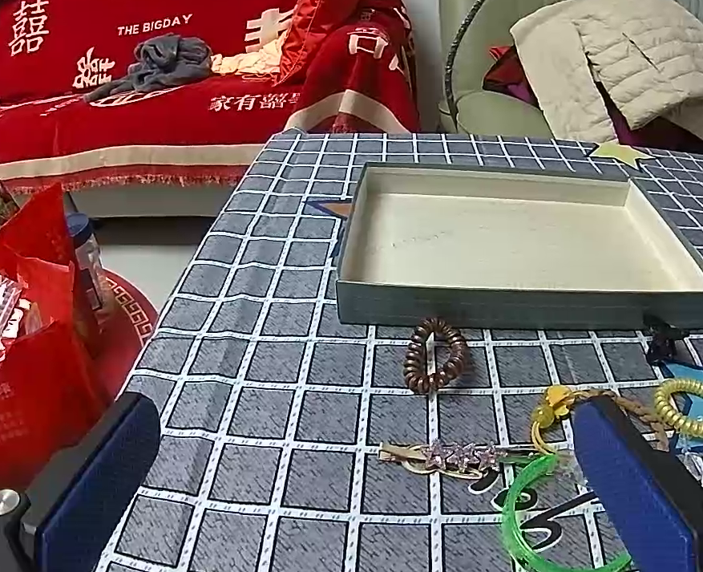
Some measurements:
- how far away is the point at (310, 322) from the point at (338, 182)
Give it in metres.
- About 0.237 metres.
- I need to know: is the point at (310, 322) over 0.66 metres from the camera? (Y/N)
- N.
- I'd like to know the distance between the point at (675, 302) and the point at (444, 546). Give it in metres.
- About 0.239 metres.
